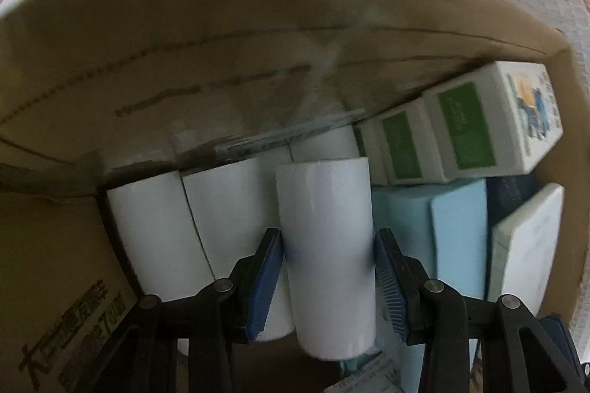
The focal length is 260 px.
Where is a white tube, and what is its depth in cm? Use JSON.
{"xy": [324, 199], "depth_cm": 9.6}
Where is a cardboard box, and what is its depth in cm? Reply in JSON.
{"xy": [322, 26], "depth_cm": 4.9}
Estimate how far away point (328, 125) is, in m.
0.15
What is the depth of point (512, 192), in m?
0.14
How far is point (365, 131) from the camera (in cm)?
18.8
